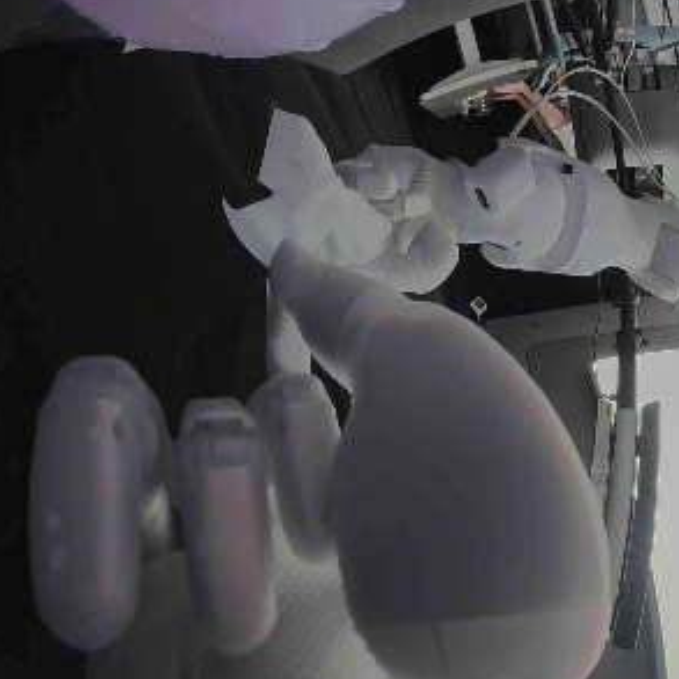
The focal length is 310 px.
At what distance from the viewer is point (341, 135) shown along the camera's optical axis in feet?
4.264

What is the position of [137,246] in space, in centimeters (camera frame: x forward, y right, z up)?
(50.3, -37.3, 14.3)

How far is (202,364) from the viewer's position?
0.619 meters

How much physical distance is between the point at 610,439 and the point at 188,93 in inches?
42.54

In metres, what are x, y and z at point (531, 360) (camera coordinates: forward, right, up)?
(2.321, 1.615, -0.119)

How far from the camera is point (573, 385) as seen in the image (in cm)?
190.3

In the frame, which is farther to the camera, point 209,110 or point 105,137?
point 209,110

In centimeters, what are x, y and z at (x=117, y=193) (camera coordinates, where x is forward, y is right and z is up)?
(46.4, -40.2, 21.9)

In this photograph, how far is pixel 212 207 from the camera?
2.198ft

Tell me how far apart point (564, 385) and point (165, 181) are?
8.256ft

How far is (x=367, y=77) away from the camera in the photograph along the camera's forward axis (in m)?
1.631

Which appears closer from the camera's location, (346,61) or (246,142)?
(346,61)

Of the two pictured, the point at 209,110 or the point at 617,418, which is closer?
the point at 617,418

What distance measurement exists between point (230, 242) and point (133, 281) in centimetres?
27.1

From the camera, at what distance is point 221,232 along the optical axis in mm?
692

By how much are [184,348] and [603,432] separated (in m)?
0.838

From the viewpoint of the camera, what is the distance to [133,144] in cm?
49.1

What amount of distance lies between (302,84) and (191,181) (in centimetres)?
67.1

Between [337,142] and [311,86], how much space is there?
0.739 feet

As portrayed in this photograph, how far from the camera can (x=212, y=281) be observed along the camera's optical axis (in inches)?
26.01

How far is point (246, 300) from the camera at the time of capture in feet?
2.473
